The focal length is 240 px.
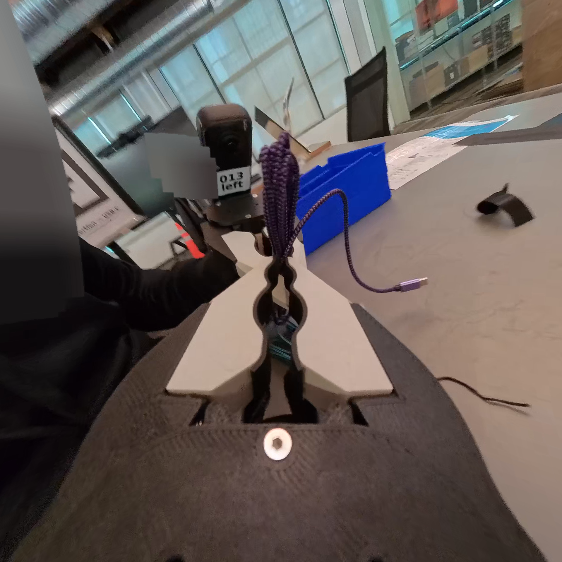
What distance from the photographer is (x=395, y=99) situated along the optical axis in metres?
4.279

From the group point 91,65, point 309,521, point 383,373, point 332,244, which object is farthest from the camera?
point 91,65

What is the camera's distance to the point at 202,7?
3.177 meters

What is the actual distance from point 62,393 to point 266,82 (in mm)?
5453

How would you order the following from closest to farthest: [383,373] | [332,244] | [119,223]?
[383,373] → [332,244] → [119,223]

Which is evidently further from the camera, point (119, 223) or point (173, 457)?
point (119, 223)

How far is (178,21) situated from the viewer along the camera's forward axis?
3.196 meters

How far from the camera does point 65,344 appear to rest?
0.736 feet

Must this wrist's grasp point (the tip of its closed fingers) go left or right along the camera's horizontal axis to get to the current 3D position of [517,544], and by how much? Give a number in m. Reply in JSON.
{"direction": "right", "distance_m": 0.040}

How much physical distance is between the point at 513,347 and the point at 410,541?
0.198 m

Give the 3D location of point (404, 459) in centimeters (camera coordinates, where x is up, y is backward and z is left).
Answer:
(-3.6, -4.7, -2.5)

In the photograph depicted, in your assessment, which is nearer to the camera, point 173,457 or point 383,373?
point 173,457

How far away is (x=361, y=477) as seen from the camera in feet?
0.147

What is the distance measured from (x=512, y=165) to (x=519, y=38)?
6.008 metres

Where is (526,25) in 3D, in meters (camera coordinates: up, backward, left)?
(2.369, -2.188, -2.280)

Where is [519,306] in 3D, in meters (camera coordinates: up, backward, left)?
(-0.021, -0.190, -0.192)

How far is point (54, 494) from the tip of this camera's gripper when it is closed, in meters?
0.239

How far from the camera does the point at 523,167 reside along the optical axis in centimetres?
33.2

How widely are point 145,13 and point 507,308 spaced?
5.368 m

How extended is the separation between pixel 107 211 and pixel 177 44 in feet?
16.042

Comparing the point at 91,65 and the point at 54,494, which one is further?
the point at 91,65

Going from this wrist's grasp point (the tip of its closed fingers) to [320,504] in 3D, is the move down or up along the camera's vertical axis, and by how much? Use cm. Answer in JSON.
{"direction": "down", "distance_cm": 5.4}

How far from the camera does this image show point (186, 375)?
0.067m

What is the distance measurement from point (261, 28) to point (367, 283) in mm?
5535

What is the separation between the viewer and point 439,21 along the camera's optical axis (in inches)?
145.77

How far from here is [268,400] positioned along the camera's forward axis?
0.783 ft

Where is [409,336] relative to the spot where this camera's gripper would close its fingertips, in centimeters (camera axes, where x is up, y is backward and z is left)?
(-6.6, -6.6, -11.8)
